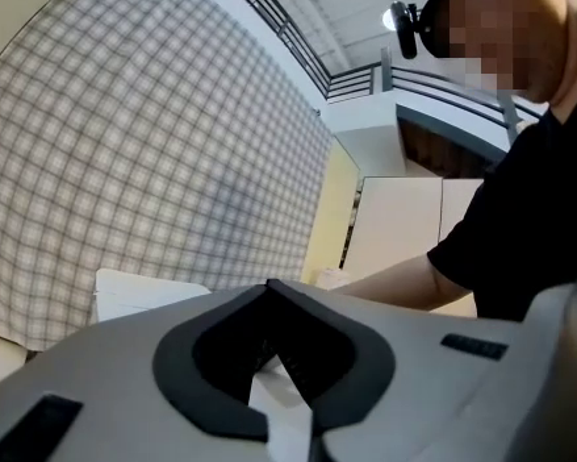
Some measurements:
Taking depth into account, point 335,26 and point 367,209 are 14 feet apart.
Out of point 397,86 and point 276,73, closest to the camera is point 276,73.
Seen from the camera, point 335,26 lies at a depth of 10 feet.
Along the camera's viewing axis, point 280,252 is 4 feet out.
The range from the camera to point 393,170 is 11 feet.
